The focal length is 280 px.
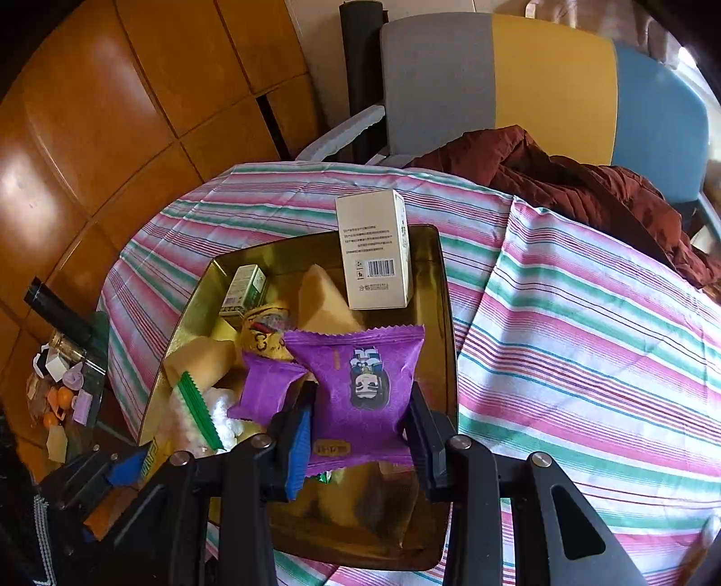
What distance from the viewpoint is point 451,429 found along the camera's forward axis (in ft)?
0.281

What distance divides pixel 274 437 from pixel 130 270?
69.5 cm

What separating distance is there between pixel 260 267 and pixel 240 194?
1.037ft

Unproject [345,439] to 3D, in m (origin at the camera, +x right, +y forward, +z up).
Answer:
(-0.005, 0.098, -0.047)

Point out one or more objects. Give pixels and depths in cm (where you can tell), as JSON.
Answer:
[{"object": "striped tablecloth", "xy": [586, 316], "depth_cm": 21.3}, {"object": "smooth cardboard box", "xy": [374, 253], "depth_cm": 22.1}, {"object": "matt purple foil-like packet", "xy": [361, 383], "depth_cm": 10.1}, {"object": "glossy gold metal tray", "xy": [444, 289]}]

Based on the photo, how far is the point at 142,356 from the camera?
0.329 meters

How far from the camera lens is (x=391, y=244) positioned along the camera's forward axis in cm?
21.5

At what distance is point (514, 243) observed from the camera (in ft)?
0.942

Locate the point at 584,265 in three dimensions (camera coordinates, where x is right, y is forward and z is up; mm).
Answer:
(265, 243, 60)

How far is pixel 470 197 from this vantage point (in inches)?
13.46

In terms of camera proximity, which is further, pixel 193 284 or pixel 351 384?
pixel 193 284

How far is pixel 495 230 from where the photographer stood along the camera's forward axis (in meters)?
0.299

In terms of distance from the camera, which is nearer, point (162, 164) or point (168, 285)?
point (168, 285)

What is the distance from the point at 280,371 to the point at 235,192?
52.4 centimetres

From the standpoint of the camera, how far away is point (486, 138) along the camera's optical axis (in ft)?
1.316

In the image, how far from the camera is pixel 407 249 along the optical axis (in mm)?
237

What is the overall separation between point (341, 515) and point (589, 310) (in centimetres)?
30.2

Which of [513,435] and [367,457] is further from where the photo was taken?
[513,435]
